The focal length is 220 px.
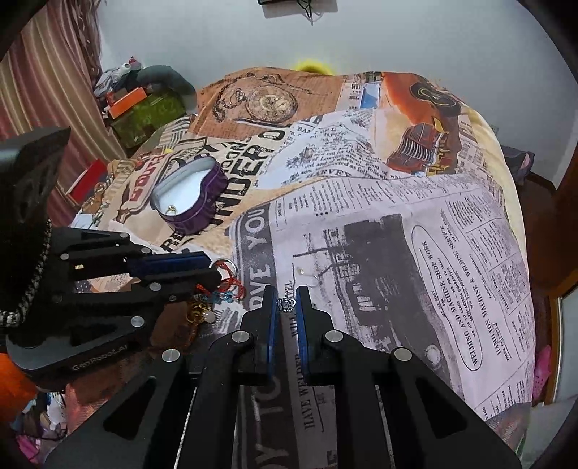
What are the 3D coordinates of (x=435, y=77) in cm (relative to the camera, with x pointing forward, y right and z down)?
(77.8, 86.2, -90.8)

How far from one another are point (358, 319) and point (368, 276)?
0.036 m

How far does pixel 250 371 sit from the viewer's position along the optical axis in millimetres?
65

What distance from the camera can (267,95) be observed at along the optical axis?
1.610 ft

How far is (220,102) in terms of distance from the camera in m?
0.486

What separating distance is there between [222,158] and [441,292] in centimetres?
31.6

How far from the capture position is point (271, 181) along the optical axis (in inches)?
10.13

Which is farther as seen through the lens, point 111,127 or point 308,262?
point 111,127

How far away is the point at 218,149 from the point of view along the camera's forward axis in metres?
0.378

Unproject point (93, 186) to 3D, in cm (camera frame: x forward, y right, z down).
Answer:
(86.5, -102.3, -28.5)

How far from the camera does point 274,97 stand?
0.492m

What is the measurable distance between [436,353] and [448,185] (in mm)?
184

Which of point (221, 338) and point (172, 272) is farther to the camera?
point (172, 272)

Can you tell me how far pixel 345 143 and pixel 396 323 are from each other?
22.4 centimetres

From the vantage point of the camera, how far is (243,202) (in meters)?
0.251

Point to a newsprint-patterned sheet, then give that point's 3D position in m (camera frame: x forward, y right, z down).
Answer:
(415, 235), at (0.171, 0.117, -0.003)

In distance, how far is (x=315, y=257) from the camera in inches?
6.44

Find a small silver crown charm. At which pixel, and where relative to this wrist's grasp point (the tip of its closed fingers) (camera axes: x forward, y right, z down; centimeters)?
[286,304], offset (1.0, 0.2, 0.6)

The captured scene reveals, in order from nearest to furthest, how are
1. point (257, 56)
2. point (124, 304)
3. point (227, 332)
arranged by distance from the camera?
1. point (124, 304)
2. point (227, 332)
3. point (257, 56)
